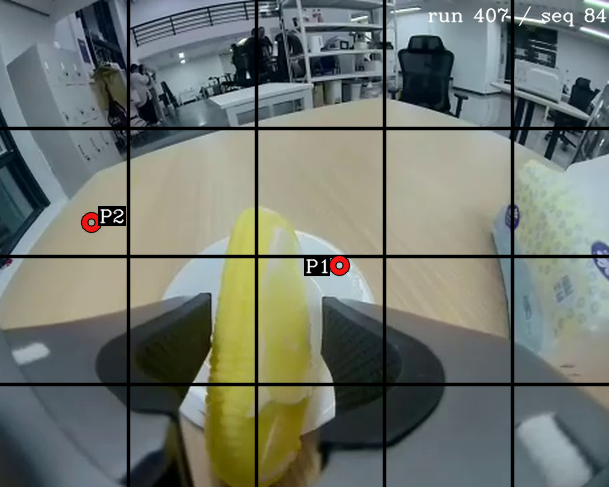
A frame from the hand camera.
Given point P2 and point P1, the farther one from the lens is point P2.
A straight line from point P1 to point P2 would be 395 mm long.
